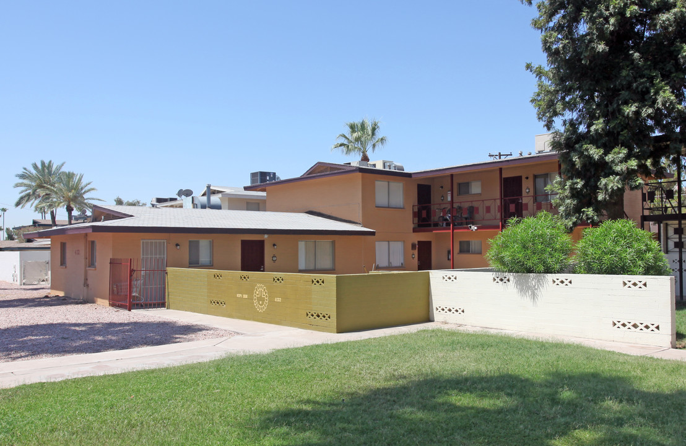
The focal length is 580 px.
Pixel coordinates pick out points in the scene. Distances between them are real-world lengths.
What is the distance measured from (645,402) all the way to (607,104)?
1229cm

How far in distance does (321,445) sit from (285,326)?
905 cm

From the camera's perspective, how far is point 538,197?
24734mm

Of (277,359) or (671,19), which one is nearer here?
(277,359)

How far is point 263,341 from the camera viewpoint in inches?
485

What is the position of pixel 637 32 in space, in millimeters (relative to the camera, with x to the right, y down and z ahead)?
(8650, -5594, 16953)

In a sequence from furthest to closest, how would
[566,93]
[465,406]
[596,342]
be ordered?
[566,93], [596,342], [465,406]

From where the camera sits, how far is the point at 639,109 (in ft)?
52.7

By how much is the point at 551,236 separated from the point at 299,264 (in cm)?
1331

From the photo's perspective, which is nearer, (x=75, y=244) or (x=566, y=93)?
(x=566, y=93)

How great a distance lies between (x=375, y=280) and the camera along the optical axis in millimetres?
14047

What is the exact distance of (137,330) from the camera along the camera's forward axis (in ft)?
46.2

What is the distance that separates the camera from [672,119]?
1605 centimetres

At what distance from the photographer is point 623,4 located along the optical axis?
631 inches

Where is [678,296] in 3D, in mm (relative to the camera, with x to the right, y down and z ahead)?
(11287, 2466, 19391)

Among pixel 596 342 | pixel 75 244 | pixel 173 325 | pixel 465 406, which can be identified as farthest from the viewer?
pixel 75 244

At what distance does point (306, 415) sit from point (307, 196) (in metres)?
22.9

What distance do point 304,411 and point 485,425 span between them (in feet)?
6.67

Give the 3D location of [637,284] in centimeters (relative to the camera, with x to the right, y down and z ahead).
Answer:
(577, 119, 1130)

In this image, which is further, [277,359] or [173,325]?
[173,325]

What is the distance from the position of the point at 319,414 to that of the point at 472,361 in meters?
3.75

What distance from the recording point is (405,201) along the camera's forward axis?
90.3 ft

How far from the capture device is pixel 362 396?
7352 mm
